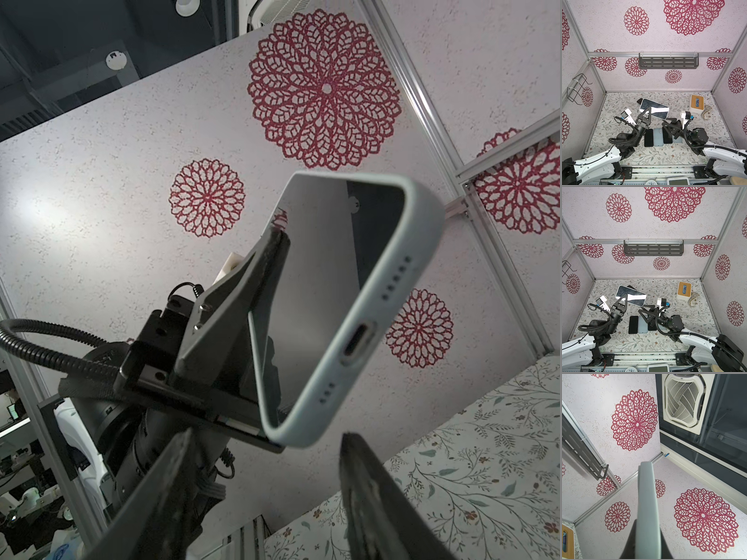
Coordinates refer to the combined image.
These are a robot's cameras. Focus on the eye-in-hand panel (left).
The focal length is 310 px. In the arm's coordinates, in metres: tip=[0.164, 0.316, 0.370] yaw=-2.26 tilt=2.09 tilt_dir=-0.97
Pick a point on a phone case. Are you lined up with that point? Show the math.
Phone case: at (382, 311)
Spot straight below the gripper: (266, 450)
Offset right in the image ≈ 0.041 m
Offset up in the image ≈ -0.028 m, ignoring height (the point only appears above the landing spot because of the viewpoint)
Image right, in the arm's axes = (cos(yaw), sin(yaw)) = (cos(-2.26), sin(-2.26)) = (-0.636, -0.772)
Image up, in the arm's axes = (-sin(yaw), cos(yaw)) = (0.772, -0.636)
Move = offset right · image right + offset up · image up = 0.041 · (-0.636, -0.772) + (-0.028) · (0.772, -0.636) = (-0.048, -0.014) m
Goal = tip + move = (0.164, 0.316) + (-0.048, -0.014) = (0.116, 0.302) m
Length of the move = √((-0.048)² + (-0.014)²) = 0.050 m
Lined up (within 0.02 m)? 0.050 ≥ 0.02, so no
